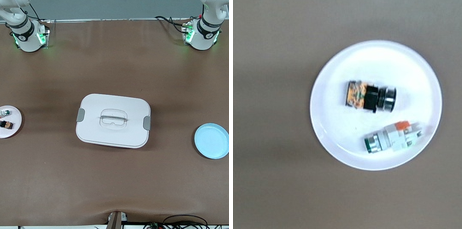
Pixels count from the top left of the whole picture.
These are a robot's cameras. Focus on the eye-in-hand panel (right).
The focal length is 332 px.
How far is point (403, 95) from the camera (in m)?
0.473
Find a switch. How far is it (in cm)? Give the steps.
Location: (394, 138)
Edges: (366, 146), (424, 129)
Apparent size = √((424 − 366)² + (146 − 129)²) = 60 px
Real size ≈ 8.7 cm
Distance = focal length × real size / apparent size = 332 × 8.7 / 60 = 48.1 cm
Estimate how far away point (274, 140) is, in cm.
50.3
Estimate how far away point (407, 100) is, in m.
0.476
